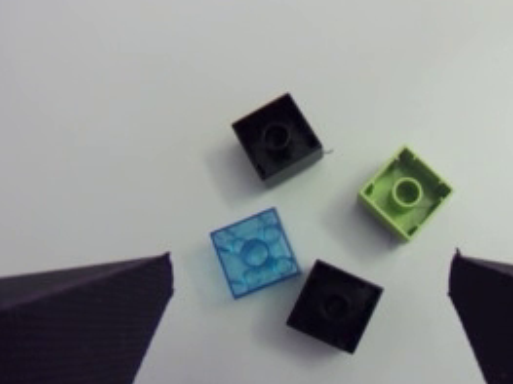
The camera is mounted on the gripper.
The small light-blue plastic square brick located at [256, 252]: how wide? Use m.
0.032 m
